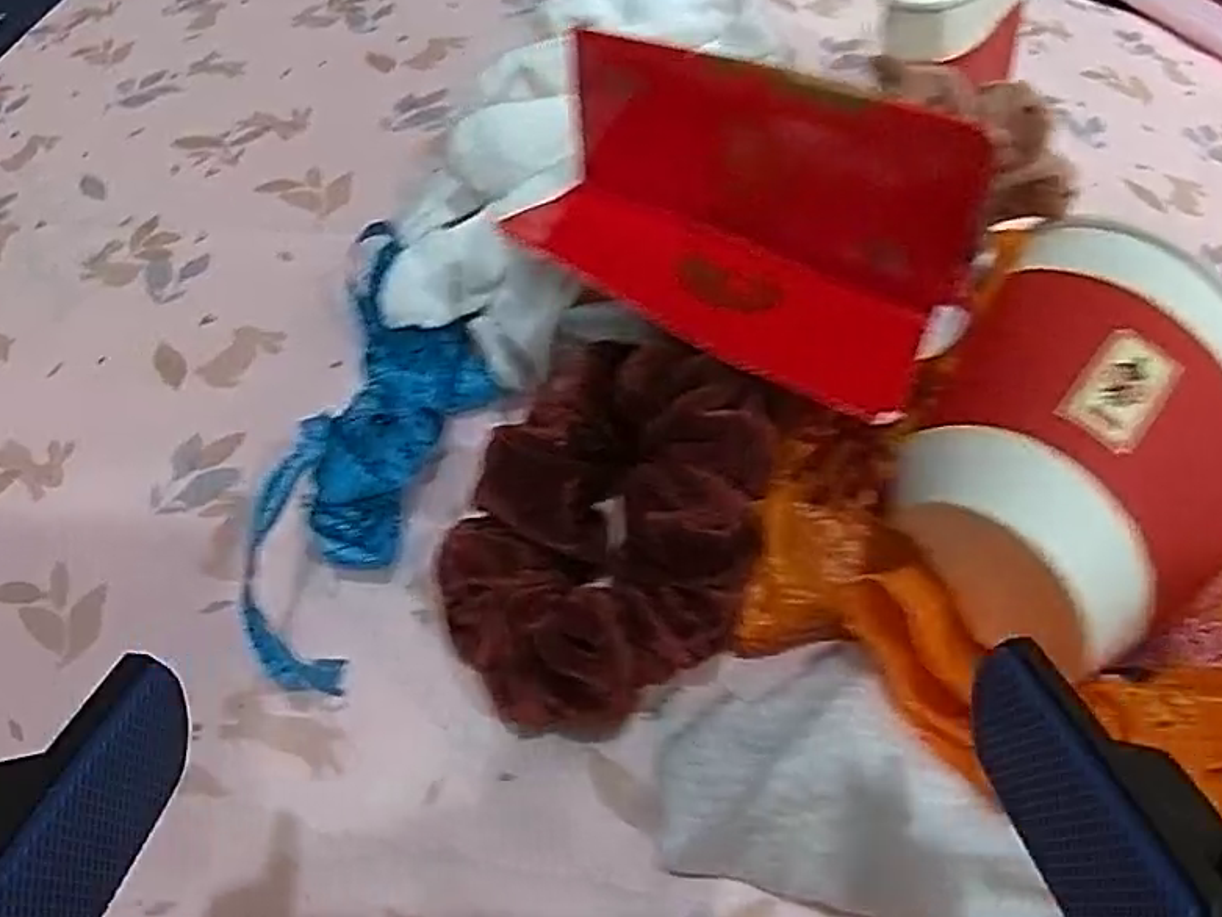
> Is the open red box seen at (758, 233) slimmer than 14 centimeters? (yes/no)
Yes
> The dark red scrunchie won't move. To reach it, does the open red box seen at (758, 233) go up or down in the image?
Down
